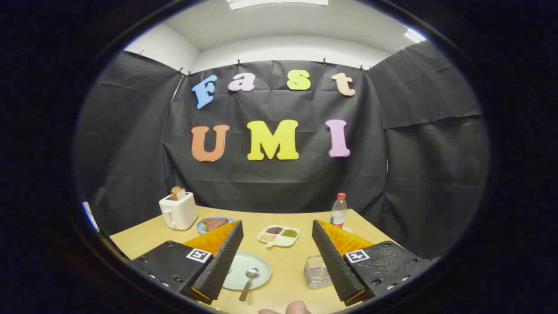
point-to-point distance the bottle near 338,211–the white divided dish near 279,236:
27 centimeters
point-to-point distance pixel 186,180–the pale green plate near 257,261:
97 centimeters
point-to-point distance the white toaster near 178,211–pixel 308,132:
97 centimeters
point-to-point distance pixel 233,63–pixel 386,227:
231 centimeters
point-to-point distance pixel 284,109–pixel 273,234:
95 centimeters
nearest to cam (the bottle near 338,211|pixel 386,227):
the bottle near 338,211
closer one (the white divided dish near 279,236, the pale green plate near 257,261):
the pale green plate
